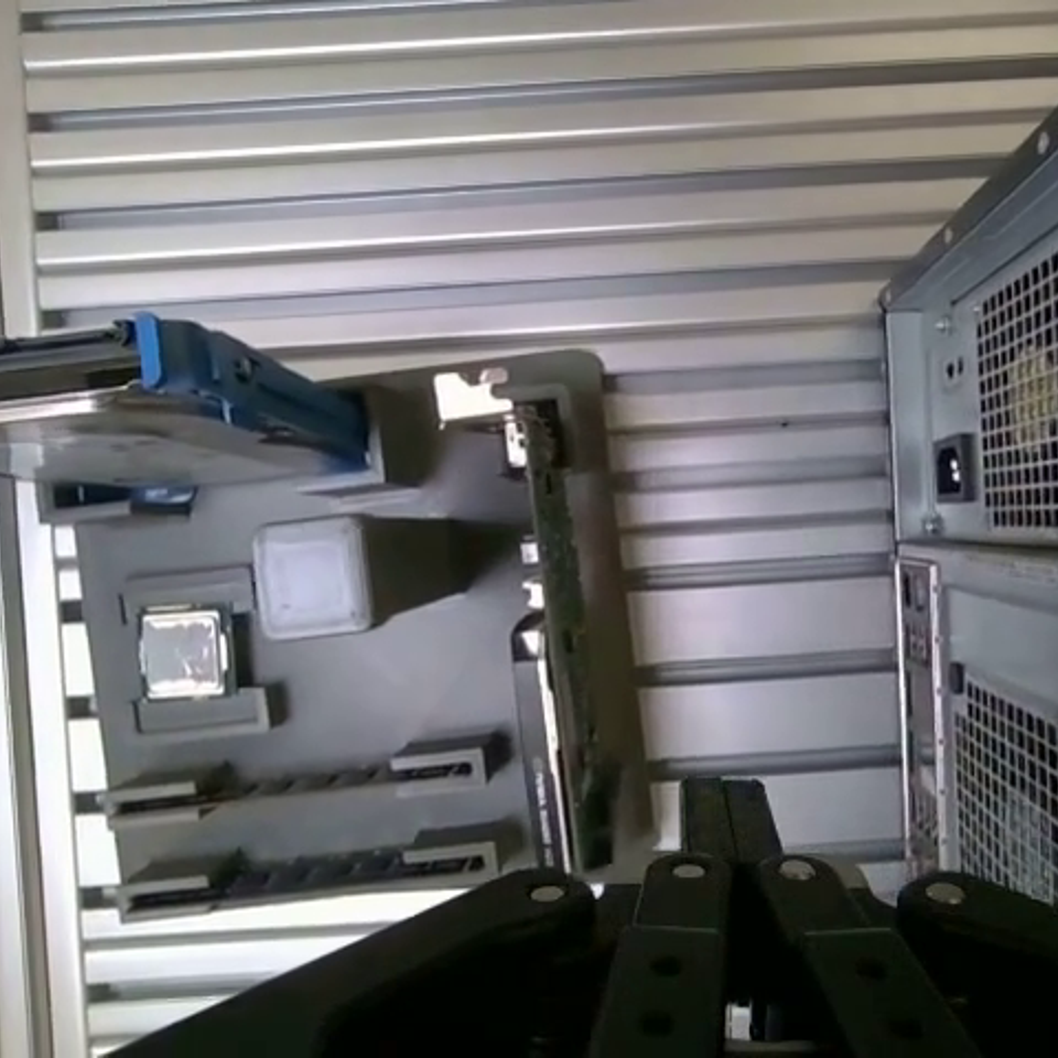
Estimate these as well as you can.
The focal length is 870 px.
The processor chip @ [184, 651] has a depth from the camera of 33.6 centimeters.
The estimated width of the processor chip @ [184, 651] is 3.5 centimeters.
